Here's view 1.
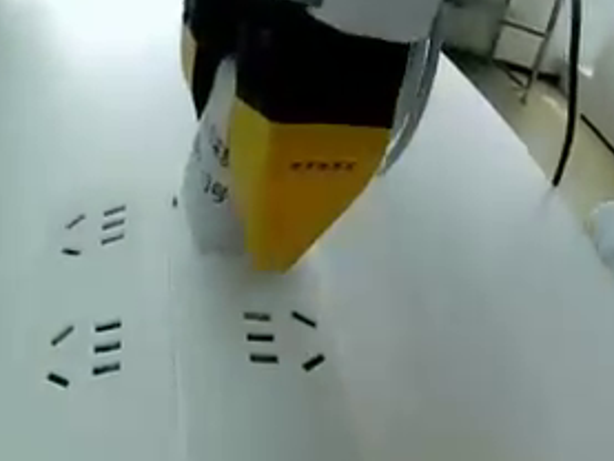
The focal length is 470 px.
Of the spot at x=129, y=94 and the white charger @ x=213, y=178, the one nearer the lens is the white charger @ x=213, y=178.
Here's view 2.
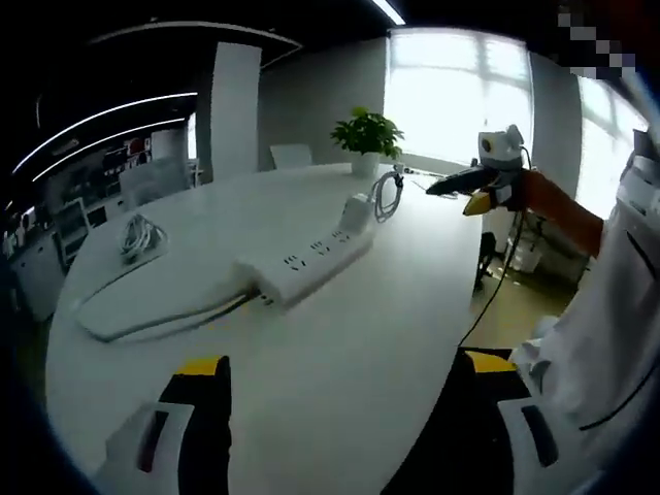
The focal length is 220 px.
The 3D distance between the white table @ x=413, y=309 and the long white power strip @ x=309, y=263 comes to 12.8 cm.
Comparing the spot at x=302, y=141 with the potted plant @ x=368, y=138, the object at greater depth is the spot at x=302, y=141.
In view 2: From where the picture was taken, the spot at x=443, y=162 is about 191.1 cm away.
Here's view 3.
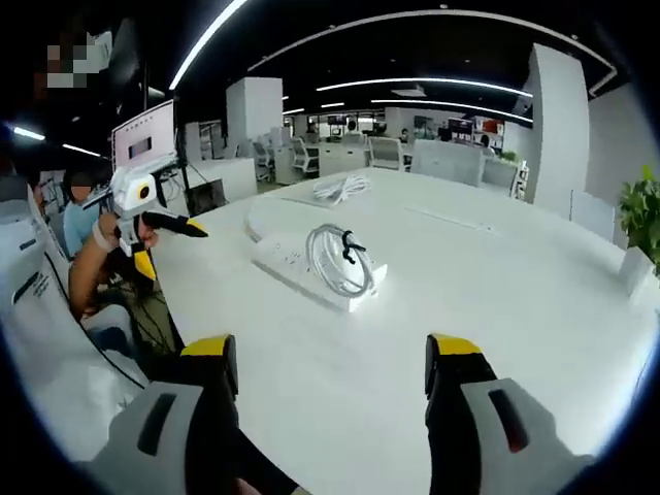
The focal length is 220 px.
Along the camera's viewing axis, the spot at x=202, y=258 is 36.3 cm out.
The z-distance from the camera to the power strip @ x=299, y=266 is 29.8 cm.
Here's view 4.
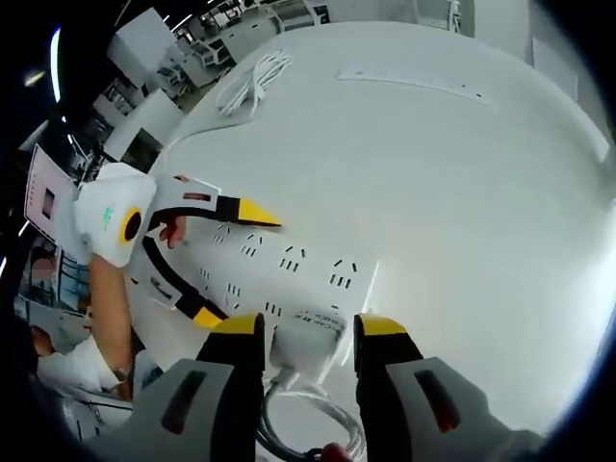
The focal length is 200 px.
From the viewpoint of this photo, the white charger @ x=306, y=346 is 8.9 cm away.
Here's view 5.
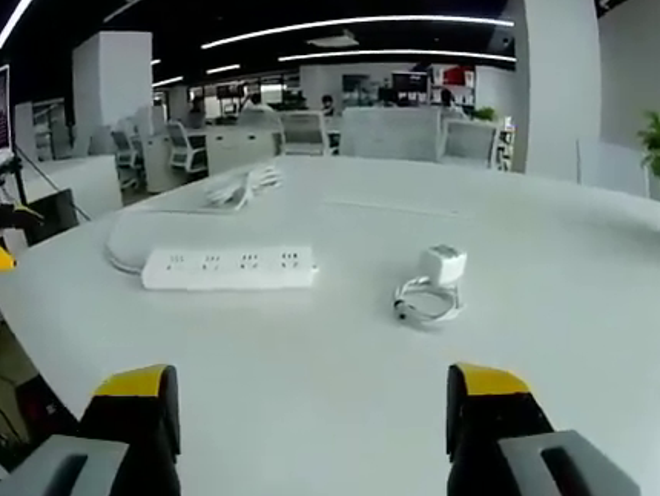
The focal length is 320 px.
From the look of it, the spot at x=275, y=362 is 24.8 cm from the camera.
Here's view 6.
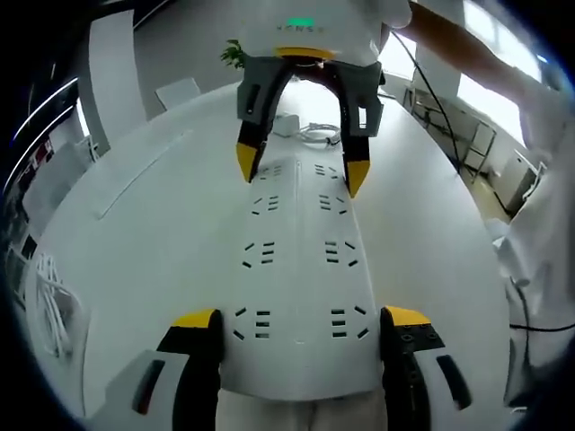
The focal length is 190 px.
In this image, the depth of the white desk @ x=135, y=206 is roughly 20.5 cm.
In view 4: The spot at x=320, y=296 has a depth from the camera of 15.2 cm.
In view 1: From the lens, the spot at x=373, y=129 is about 8.4 cm away.
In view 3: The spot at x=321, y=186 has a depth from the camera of 67.4 cm.
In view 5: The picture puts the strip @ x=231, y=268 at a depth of 34.8 cm.
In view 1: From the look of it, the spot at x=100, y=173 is 20.4 cm from the camera.
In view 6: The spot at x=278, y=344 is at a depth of 7.8 cm.
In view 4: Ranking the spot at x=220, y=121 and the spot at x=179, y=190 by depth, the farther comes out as the spot at x=220, y=121.
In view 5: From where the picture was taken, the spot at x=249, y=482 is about 14.9 cm away.
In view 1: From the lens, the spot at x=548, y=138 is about 199.1 cm away.
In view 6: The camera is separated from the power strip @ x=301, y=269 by 10.6 cm.
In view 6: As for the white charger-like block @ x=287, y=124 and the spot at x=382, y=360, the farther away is the white charger-like block @ x=287, y=124.
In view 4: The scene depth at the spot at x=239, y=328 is 8.8 cm.
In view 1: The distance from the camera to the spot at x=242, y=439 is 10.0 cm.
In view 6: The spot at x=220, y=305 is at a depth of 12.4 cm.
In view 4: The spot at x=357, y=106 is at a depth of 25.7 cm.
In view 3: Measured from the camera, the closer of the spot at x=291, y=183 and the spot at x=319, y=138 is the spot at x=291, y=183.
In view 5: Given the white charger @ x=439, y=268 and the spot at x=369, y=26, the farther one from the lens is the spot at x=369, y=26.
